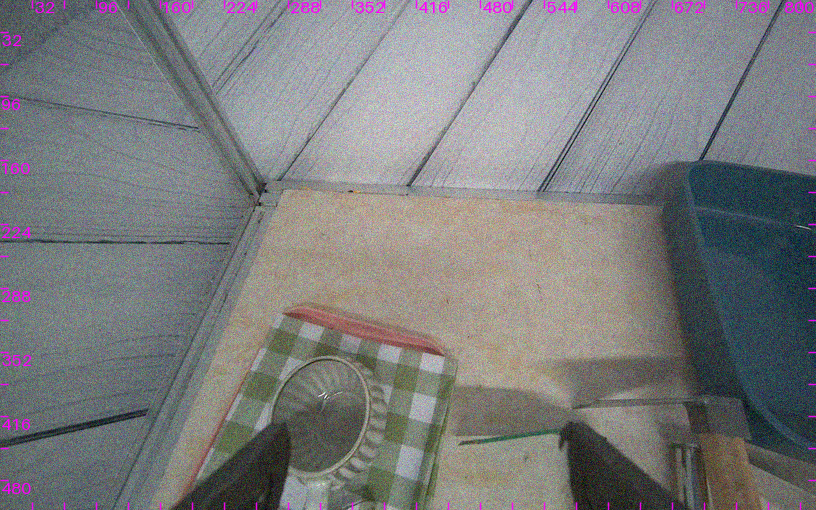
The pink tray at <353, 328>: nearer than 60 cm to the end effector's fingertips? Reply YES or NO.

YES.

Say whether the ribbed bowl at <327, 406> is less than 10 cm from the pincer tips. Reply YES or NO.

NO.

